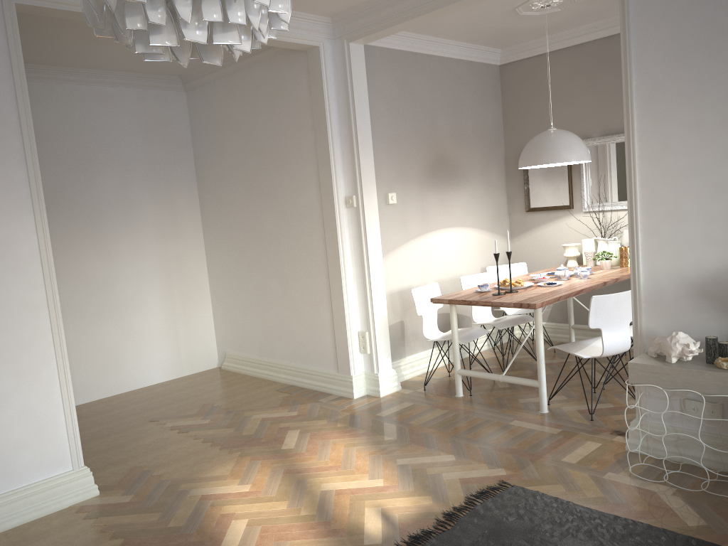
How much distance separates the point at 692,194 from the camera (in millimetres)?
3026

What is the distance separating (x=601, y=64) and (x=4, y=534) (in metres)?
5.40

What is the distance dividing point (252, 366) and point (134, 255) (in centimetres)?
145

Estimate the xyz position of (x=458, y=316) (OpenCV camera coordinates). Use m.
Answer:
(0.86, 0.31, 5.72)

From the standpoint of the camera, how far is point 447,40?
538cm

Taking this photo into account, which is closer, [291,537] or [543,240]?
[291,537]

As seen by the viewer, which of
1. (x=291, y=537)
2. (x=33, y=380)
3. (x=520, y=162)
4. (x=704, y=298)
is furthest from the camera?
(x=520, y=162)

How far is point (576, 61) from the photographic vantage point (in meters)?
5.52

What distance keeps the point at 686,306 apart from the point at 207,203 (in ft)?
14.1

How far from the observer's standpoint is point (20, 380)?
127 inches

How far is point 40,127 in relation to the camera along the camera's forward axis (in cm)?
509

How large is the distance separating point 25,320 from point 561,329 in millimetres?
4544

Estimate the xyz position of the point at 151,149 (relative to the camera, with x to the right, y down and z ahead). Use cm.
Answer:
(-194, -121, 574)

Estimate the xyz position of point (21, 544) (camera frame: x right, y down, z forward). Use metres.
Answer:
(-1.62, 1.24, 2.99)

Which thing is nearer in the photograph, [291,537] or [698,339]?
[291,537]

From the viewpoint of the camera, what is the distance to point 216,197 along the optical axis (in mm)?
5849

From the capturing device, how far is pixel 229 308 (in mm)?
5973

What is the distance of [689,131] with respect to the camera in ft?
9.81

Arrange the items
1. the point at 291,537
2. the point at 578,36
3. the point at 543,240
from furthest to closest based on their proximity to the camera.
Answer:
the point at 543,240
the point at 578,36
the point at 291,537

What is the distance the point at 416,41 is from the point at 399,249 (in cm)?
171

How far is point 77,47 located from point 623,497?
4.60 metres

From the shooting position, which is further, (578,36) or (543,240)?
(543,240)

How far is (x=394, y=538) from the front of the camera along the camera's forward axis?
2.73m
